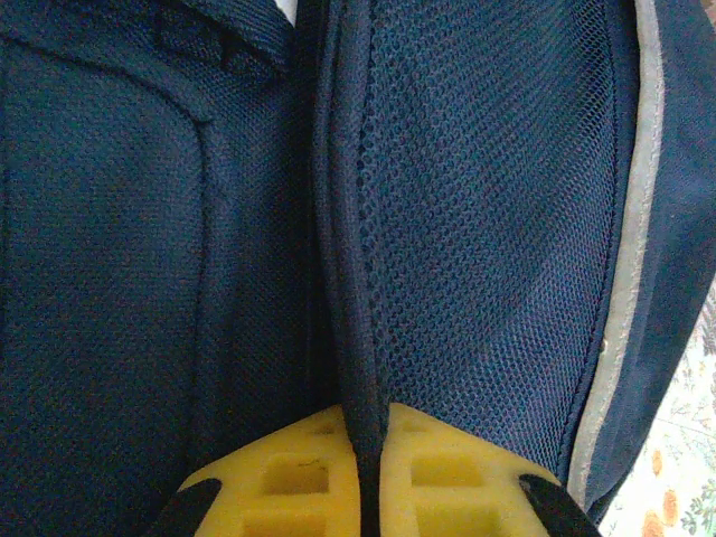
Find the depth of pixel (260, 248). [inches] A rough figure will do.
4 inches.
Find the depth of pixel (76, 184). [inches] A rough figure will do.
3 inches.
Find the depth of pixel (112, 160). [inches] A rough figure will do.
4 inches.
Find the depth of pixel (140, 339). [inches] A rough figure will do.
4 inches.
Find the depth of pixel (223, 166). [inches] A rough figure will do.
4 inches.
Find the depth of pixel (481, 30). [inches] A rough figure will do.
4 inches.
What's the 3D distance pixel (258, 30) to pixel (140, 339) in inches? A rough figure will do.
3 inches.
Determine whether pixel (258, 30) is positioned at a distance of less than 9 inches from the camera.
Yes.
